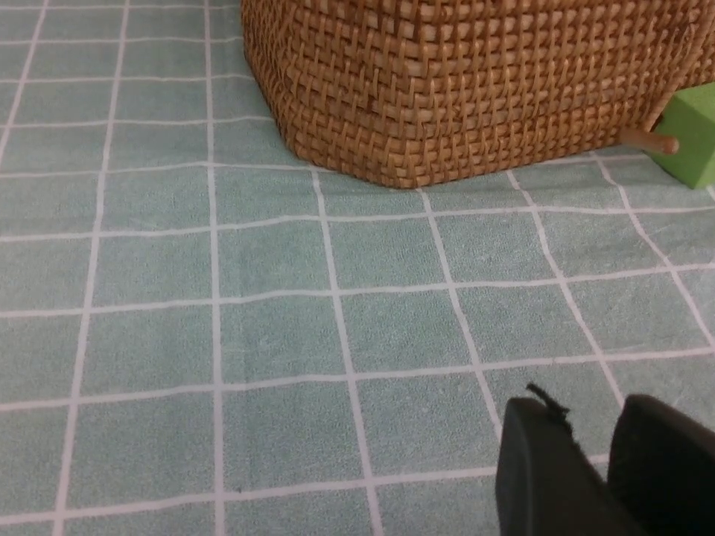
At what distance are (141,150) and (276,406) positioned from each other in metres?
0.15

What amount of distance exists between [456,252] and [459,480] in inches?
4.04

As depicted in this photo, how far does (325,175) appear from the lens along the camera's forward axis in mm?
314

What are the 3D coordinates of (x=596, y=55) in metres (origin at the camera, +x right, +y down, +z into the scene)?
(0.103, -0.092, 0.299)

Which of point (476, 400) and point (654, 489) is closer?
point (654, 489)

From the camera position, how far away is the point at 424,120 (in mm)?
287

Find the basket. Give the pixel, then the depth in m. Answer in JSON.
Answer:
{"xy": [475, 90], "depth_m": 0.286}

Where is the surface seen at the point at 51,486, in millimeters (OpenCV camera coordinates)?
(-94, 68, 203)

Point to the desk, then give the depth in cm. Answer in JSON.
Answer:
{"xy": [139, 312], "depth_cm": 25.2}

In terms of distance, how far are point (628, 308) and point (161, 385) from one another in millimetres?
184

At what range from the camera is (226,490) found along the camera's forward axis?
20.8 centimetres

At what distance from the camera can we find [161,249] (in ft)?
0.90

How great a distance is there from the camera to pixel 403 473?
21.8 cm

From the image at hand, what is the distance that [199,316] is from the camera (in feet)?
0.83

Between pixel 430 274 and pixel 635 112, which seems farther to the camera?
pixel 635 112

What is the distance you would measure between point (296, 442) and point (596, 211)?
18.0cm

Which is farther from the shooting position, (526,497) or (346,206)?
(346,206)

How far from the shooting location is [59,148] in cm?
31.0

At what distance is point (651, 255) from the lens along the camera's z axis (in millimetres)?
298
